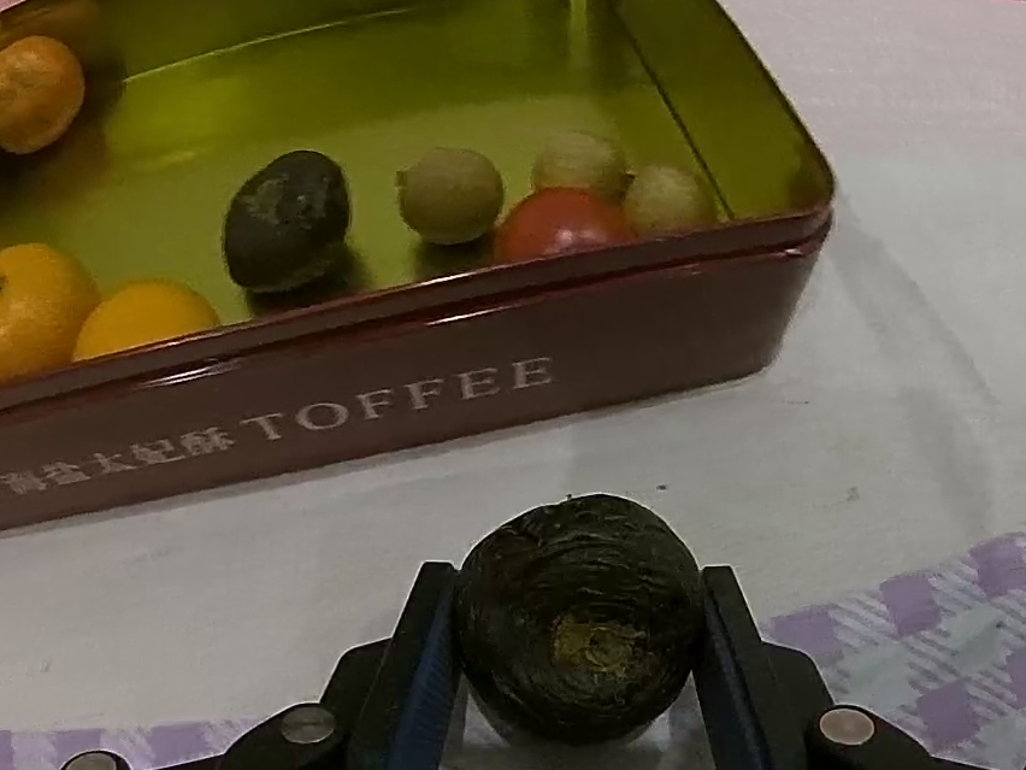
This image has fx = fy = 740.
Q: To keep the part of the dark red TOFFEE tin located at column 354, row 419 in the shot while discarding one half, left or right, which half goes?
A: right
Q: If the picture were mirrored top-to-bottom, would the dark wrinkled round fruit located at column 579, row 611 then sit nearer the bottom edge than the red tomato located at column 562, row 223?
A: no
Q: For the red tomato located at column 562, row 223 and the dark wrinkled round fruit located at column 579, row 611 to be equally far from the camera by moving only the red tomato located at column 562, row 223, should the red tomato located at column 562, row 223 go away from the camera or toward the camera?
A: toward the camera
